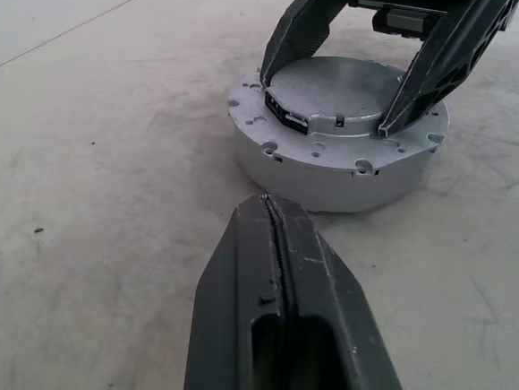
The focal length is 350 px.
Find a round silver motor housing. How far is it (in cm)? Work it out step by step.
Pixel: (323, 159)
Edge pixels: (235, 134), (445, 134)
Span in pixels = 445 - 235 = 210 px
Physical span ≈ 8.3 cm
Depth = focal length * physical span / span in pixels = 350 * 8.3 / 210 = 13.8 cm
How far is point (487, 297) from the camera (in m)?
0.114
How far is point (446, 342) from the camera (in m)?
0.105
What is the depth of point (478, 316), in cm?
11.0
